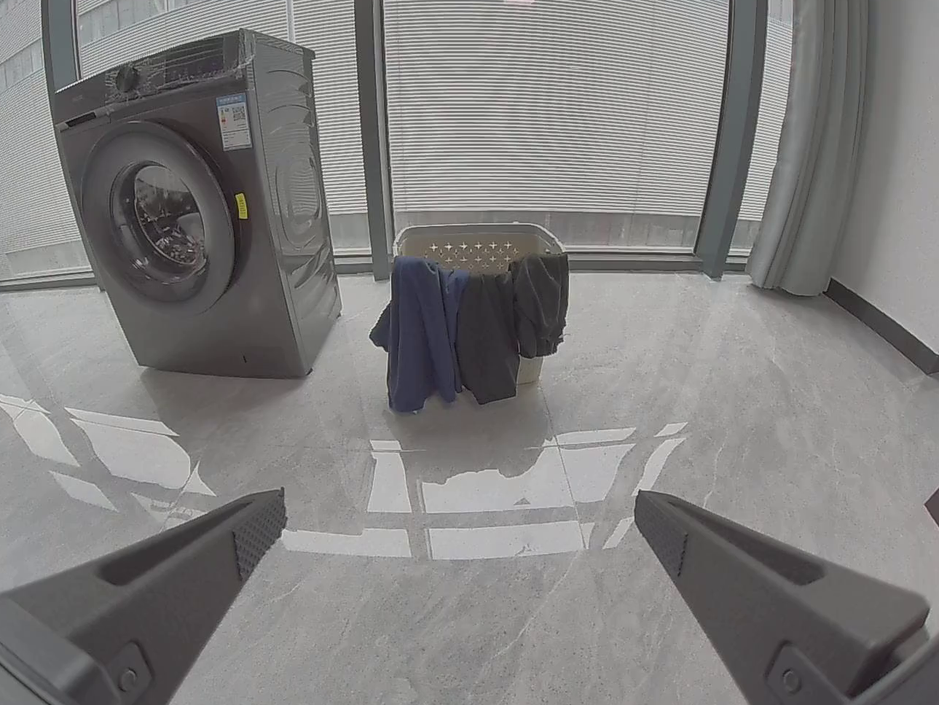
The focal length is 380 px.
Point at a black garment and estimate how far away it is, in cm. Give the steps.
Pixel: (485, 345)
Edge pixels: (480, 274), (491, 401)
Size in the image = √((491 − 480)² + (401 − 274)²) = 127 px
True size ≈ 28.3 cm
Depth = focal length × true size / size in the image = 380 × 28.3 / 127 = 84.7 cm
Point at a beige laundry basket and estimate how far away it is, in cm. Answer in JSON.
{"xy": [481, 248], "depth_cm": 102.3}
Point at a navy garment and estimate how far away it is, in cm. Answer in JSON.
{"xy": [417, 326], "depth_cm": 79.0}
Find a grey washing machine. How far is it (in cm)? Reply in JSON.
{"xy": [189, 151], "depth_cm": 63.3}
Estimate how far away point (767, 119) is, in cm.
126.9
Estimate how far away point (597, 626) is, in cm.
44.8
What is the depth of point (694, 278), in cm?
155.3
